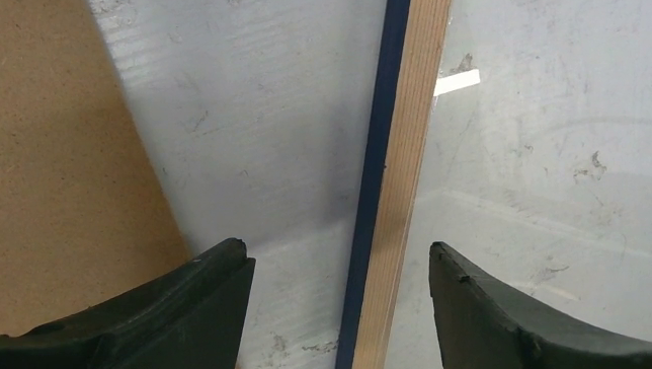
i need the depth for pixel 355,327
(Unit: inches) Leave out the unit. 7.3
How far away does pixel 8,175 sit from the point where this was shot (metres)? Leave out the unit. 0.136
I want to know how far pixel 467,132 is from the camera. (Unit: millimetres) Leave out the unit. 183
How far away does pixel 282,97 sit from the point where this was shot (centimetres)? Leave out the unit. 15.5
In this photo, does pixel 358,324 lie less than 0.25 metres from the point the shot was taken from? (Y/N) Y
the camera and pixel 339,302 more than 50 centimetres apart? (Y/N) N
